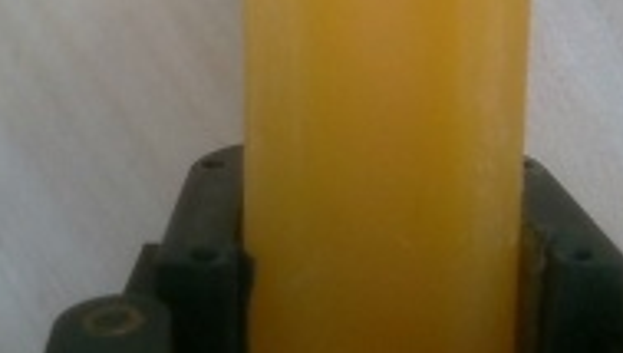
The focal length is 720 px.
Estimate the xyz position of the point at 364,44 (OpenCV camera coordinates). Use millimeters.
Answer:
(5, -12, 66)

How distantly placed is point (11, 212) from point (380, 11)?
0.113m

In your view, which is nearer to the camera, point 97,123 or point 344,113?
point 344,113

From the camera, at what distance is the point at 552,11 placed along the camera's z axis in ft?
0.487

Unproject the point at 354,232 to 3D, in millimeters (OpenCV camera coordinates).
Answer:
(4, 5, 70)

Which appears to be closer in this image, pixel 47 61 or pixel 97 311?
pixel 97 311

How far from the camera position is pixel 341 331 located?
2.85 inches

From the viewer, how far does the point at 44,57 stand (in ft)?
0.470

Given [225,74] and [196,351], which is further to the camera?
[225,74]

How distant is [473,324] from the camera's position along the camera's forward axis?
0.073 m

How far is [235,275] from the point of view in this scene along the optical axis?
0.074m

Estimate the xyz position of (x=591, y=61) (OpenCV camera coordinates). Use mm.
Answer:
(59, -24, 152)

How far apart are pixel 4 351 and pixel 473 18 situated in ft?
0.442

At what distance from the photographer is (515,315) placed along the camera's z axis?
0.255 ft

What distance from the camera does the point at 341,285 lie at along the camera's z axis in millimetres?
72

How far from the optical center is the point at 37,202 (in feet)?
0.494

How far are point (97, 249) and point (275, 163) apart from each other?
0.094 meters

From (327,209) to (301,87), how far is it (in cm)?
1.2

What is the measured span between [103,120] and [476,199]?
9.7 centimetres

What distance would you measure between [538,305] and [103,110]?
0.333 feet

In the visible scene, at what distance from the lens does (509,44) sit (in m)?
0.068
